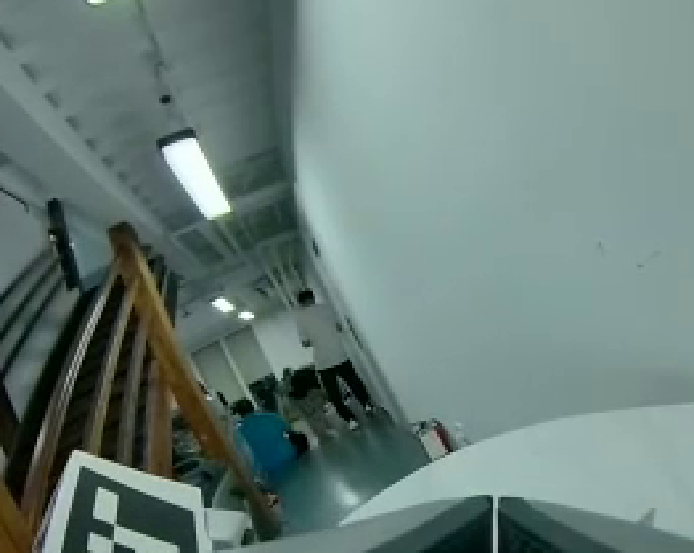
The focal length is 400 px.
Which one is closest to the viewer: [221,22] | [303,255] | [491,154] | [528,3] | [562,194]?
[528,3]

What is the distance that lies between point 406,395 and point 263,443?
206.7 centimetres

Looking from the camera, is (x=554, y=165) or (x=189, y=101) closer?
(x=554, y=165)

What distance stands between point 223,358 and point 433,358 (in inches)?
138.53

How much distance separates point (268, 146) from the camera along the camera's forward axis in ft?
9.828

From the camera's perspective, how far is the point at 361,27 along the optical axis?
2.961ft

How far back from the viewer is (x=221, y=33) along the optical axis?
6.028 feet

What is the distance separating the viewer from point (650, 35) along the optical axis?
0.276 m

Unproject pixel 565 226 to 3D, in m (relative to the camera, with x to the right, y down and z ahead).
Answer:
(0.295, -0.076, 0.498)

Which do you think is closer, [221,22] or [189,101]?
[221,22]

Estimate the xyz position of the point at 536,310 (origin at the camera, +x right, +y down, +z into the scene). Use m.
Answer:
(0.330, 0.060, 0.657)

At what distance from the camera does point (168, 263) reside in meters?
3.662

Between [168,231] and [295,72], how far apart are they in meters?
1.964

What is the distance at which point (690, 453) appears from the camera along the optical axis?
0.271m

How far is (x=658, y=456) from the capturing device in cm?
30.3

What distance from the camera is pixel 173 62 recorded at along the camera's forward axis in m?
1.902

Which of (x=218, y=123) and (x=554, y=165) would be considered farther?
(x=218, y=123)

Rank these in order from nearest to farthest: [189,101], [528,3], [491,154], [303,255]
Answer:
[528,3], [491,154], [189,101], [303,255]

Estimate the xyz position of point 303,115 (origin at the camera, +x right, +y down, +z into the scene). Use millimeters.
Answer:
(-219, -711, 1829)

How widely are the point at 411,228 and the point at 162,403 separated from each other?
1.935 metres

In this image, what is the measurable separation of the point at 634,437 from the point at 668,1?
0.472 m

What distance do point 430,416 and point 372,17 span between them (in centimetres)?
179.2

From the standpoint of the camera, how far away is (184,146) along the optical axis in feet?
6.802
